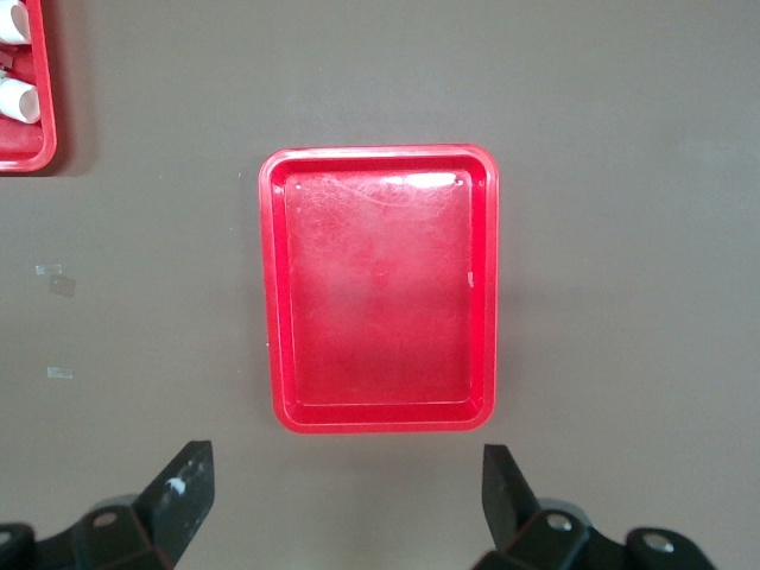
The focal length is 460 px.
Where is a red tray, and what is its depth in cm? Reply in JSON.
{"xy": [381, 236], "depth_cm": 54.5}
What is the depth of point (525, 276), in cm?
55.2
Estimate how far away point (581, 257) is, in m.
0.548
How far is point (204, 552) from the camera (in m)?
0.617
